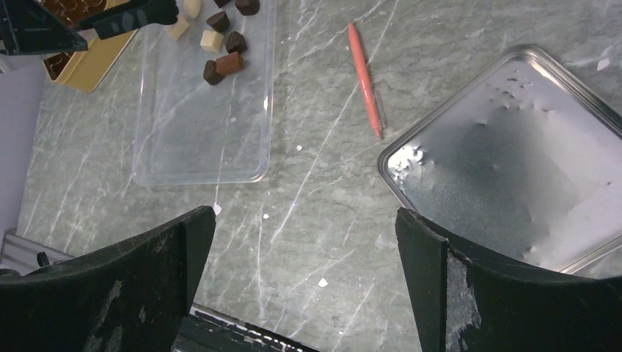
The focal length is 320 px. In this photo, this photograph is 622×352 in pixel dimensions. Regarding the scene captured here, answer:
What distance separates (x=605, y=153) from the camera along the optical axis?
26.6 centimetres

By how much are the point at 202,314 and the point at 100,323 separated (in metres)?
0.398

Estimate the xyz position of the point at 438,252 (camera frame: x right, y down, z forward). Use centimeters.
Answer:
(3.7, 2.4, 9.7)

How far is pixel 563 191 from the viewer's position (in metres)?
0.275

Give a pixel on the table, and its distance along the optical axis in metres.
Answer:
(304, 220), 0.375 metres

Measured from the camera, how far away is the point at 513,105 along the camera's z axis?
0.298 metres

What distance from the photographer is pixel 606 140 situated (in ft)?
0.873

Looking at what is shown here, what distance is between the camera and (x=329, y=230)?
0.361 metres

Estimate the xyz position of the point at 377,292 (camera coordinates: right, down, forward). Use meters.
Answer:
(0.063, 0.124, 0.331)

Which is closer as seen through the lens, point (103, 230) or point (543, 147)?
point (543, 147)

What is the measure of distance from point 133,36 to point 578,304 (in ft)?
2.188

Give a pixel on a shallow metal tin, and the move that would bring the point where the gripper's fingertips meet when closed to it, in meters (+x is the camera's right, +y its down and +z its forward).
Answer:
[513,161], offset (0.188, -0.031, 0.144)

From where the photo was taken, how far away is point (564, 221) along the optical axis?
0.892ft

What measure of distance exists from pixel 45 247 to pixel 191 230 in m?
0.665

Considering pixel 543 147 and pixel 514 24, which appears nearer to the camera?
pixel 543 147

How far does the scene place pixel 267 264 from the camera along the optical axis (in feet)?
1.279

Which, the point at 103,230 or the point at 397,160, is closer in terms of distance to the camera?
the point at 397,160

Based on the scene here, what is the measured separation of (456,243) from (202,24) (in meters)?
0.507

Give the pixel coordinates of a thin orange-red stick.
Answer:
(364, 77)

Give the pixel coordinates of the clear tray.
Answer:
(198, 125)

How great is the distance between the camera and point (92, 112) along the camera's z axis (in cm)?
57.4
